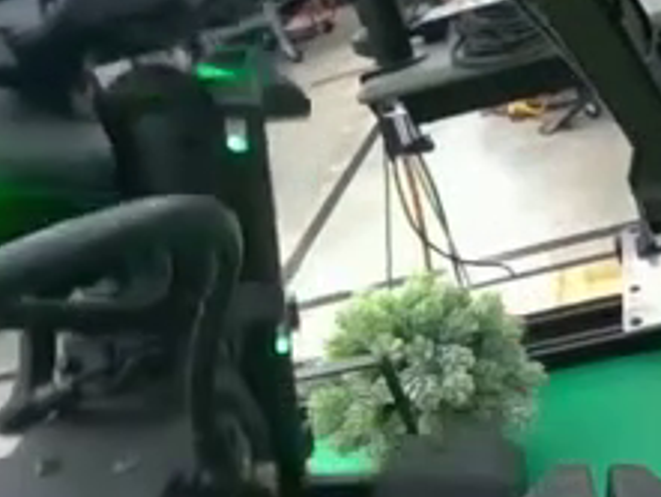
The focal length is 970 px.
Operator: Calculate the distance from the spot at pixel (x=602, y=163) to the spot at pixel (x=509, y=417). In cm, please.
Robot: 294.2 cm
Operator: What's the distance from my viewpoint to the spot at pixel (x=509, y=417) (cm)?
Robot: 57.3 cm
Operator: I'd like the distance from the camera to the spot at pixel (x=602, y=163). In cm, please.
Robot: 335.9 cm
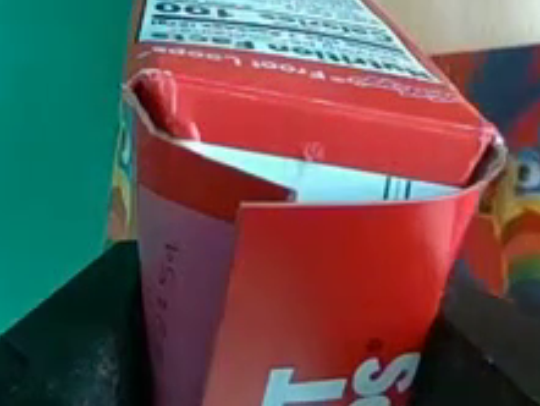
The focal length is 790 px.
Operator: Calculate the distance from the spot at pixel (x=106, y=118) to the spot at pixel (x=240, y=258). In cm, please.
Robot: 19.6 cm
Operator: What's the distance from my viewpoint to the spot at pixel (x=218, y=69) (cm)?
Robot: 8.0 cm
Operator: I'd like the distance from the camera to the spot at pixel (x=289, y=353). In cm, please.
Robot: 7.7 cm
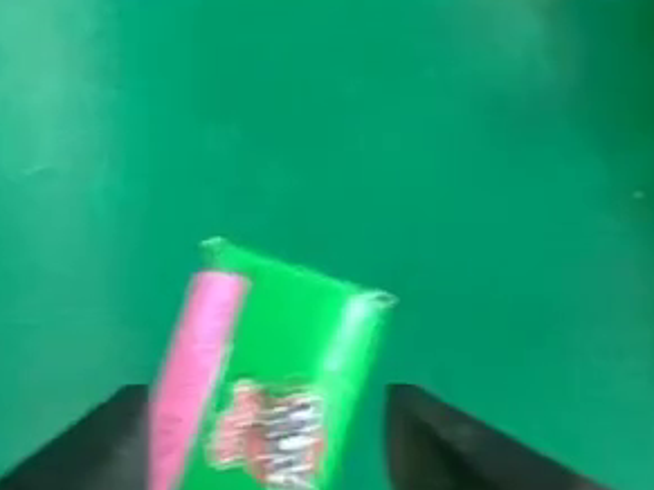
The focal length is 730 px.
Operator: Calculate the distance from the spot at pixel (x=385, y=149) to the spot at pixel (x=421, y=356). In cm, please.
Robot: 8.5 cm
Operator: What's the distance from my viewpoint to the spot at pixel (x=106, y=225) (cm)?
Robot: 26.8 cm
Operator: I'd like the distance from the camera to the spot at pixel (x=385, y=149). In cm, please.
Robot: 30.3 cm
